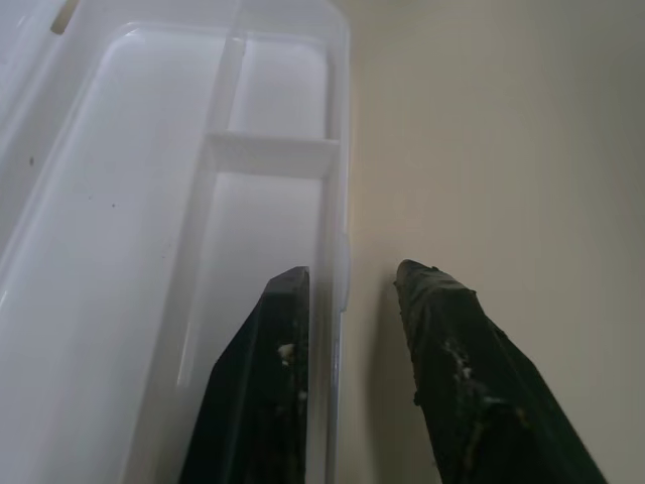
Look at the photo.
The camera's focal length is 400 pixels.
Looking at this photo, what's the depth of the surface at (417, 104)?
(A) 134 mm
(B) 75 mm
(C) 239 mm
A
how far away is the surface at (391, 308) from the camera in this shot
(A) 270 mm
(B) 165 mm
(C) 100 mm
C
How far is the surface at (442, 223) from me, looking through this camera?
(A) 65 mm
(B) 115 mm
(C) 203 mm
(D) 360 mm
B
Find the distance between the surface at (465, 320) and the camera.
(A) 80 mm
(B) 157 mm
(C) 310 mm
A
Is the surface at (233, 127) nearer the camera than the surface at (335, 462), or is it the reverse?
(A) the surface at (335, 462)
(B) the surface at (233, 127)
A
